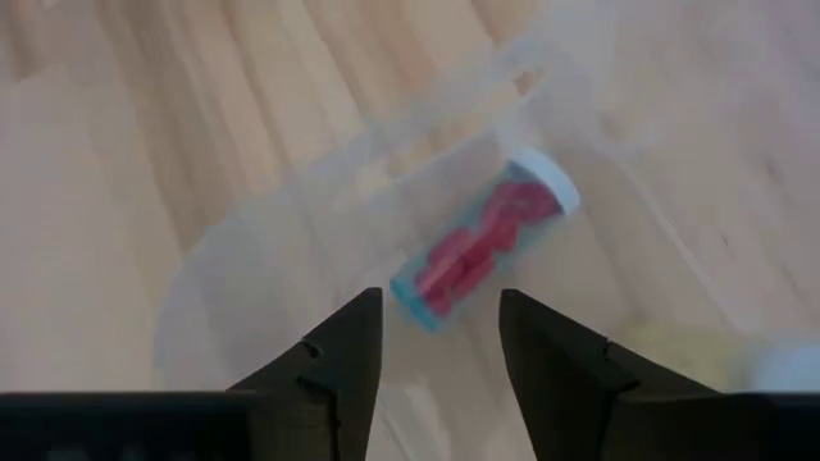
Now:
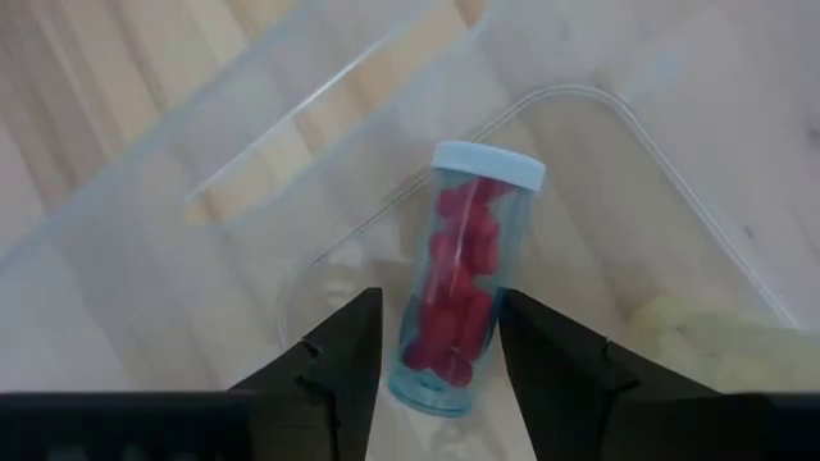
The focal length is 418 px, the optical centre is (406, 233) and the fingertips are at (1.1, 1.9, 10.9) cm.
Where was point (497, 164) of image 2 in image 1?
[551, 176]
